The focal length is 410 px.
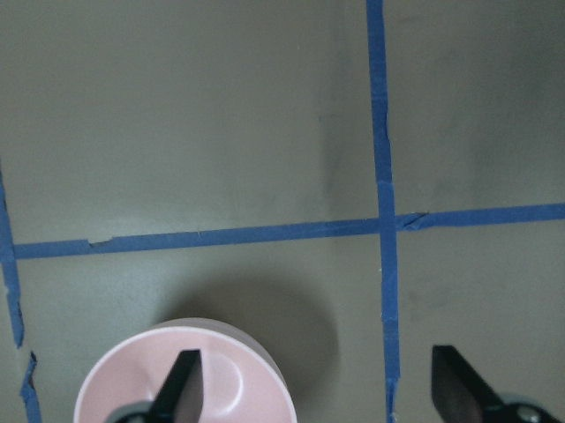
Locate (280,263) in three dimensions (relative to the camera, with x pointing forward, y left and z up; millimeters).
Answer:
(256, 2, -31)

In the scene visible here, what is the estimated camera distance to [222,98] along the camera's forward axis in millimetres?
245

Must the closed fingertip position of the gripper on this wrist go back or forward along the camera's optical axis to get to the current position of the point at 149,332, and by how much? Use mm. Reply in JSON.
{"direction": "forward", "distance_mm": 52}

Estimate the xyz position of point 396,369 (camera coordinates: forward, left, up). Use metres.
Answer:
(0.263, -0.073, -0.101)

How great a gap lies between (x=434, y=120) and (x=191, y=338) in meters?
0.199

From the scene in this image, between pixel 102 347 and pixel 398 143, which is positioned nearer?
pixel 398 143

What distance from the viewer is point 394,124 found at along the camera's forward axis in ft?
0.803

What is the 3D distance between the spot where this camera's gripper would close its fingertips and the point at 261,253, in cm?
10.4

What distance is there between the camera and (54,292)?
26.3cm

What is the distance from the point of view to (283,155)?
0.816ft

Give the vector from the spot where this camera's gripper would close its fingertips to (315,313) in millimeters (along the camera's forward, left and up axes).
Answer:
(99, -8, -6)

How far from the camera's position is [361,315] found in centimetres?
25.9

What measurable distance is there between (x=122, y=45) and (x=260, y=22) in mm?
84

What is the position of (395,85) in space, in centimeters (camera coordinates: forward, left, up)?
(24.2, -6.6, 7.5)

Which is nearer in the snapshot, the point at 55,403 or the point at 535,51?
the point at 535,51

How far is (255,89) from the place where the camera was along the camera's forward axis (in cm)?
24.4

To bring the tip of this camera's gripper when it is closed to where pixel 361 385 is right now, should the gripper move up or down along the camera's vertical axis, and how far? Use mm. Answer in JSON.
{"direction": "down", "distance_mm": 54}

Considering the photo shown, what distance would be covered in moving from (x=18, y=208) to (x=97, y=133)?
70 millimetres

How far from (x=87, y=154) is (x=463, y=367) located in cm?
23.2

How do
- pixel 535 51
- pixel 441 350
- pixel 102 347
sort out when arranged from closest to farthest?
pixel 441 350 → pixel 535 51 → pixel 102 347

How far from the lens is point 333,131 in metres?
0.246

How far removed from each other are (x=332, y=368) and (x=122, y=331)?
13.8cm

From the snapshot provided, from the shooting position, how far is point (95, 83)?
246 millimetres

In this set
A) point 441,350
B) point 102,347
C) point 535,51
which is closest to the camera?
point 441,350

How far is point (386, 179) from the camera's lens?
249 millimetres

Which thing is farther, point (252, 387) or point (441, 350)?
point (252, 387)

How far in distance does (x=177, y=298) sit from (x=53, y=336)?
87 mm
